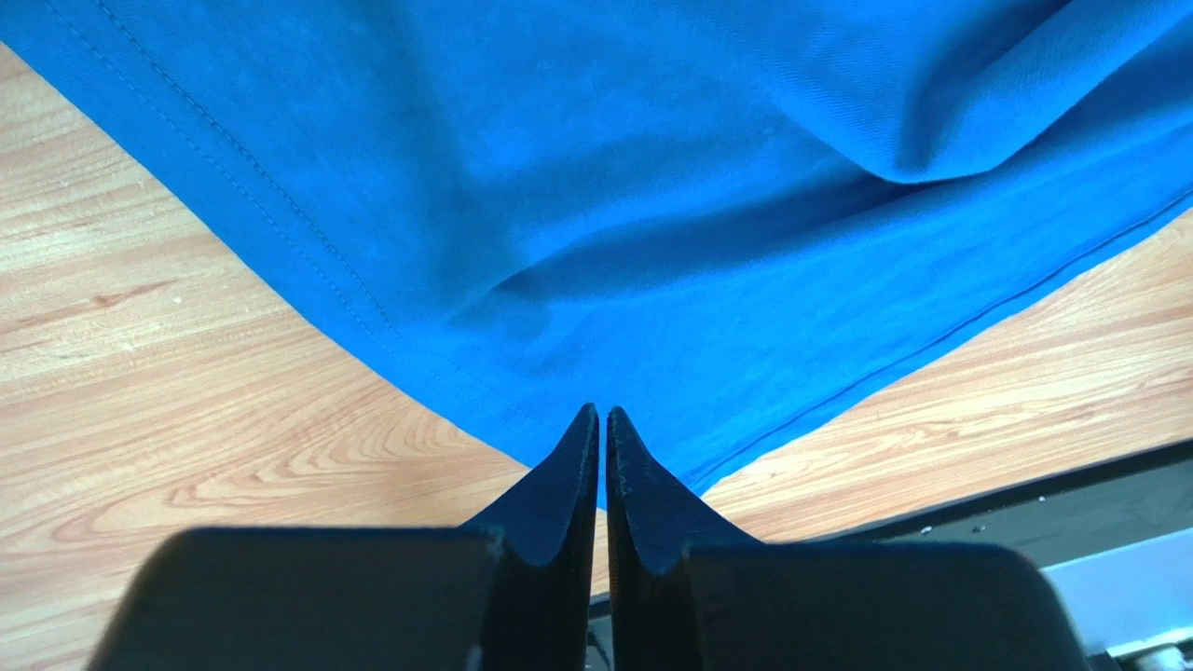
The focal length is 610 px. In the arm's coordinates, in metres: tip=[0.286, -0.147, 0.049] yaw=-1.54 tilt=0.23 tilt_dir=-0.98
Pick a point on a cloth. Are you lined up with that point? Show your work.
Cloth: pixel (681, 211)
Where the gripper would land: (577, 318)
Error right in the picture ≈ 0.028 m
Error up in the picture ≈ 0.033 m
Picture right, in the arm's axes = (cos(yaw), sin(yaw)) = (cos(-1.54), sin(-1.54)) = (0.031, -1.000)
Picture up, in the arm's axes = (-sin(yaw), cos(yaw)) = (1.000, 0.031)
Move = error right × picture right + error up × picture up = 0.028 × (0.031, -1.000) + 0.033 × (1.000, 0.031) = (0.034, -0.027) m
Target = tip + move = (0.286, -0.147) + (0.034, -0.027) = (0.320, -0.174) m
Length of the move = √(0.034² + (-0.027)²) = 0.043 m
Lined up (within 0.02 m)? 0.043 ≥ 0.02, so no
